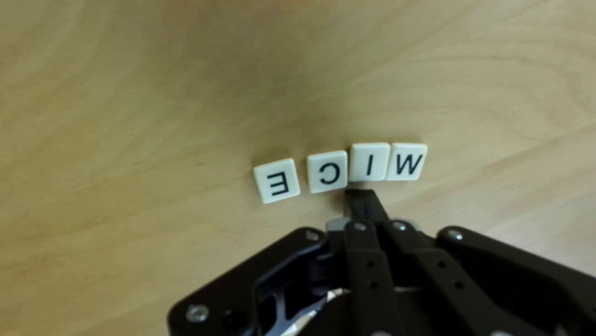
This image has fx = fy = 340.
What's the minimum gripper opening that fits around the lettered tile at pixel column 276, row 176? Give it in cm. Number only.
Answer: 1.8
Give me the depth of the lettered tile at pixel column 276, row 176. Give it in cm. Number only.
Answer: 15.3
